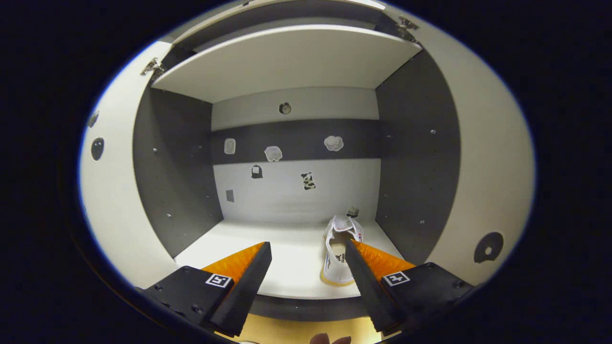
What is the distance between the camera and the spot at pixel (428, 158)?

17.7 centimetres.

Need to know the nearer one: the spot at pixel (234, 106) or the spot at pixel (269, 77).

The spot at pixel (269, 77).

From the camera's point of view, is the shelf located at (287, 248) or the spot at pixel (211, 103) farther away?

The spot at pixel (211, 103).

From where this photo was taken, how far away is the spot at pixel (296, 132)?

39.1 centimetres.

For this image, determine the depth of the spot at pixel (316, 253).

29.1 centimetres.

Work out how far the spot at pixel (188, 216) is from the camera's viewpoint.

28.6 centimetres.

